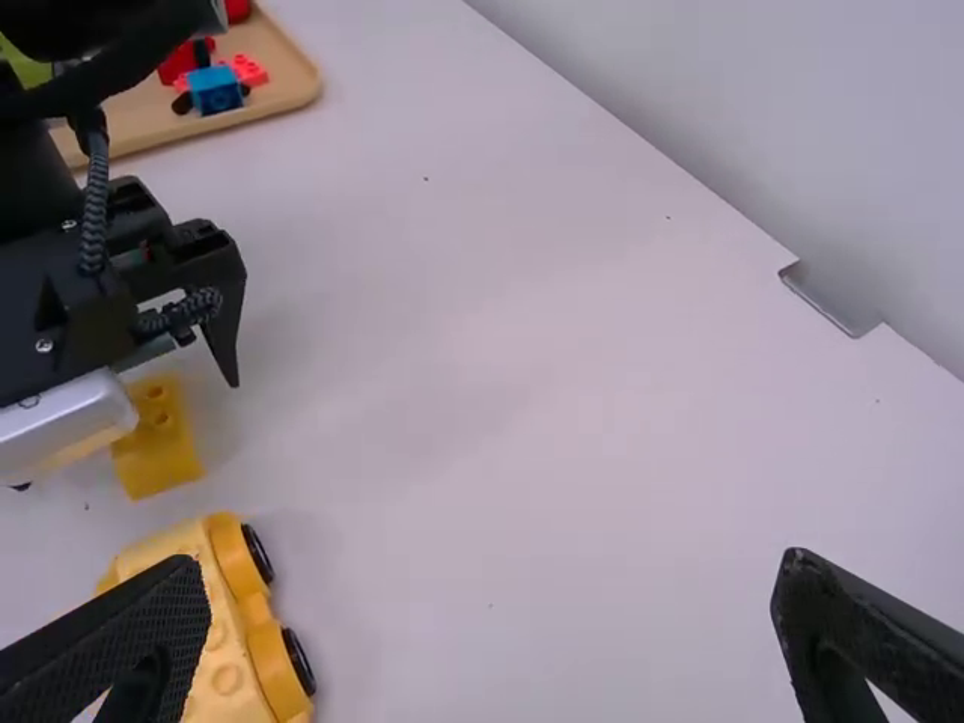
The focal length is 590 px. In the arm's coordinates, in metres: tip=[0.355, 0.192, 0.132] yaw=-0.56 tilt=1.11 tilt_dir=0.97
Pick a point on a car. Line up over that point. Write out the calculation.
Car: at (228, 640)
Spot straight below the gripper: (455, 721)
Offset right in the picture ≈ -0.082 m
Offset up in the picture ≈ 0.019 m
Picture right, in the arm's axes = (cos(yaw), sin(yaw)) = (cos(-0.56), sin(-0.56)) = (0.847, -0.531)
Picture up, in the arm's axes = (-sin(yaw), cos(yaw)) = (0.531, 0.847)
Move = offset right × picture right + offset up × picture up = -0.082 × (0.847, -0.531) + 0.019 × (0.531, 0.847) = (-0.059, 0.060) m
Goal = tip + move = (0.355, 0.192) + (-0.059, 0.060) = (0.296, 0.252) m
Distance to move = √((-0.059)² + 0.060²) = 0.084 m
Already lined up (within 0.02 m)? 0.084 ≥ 0.02, so no
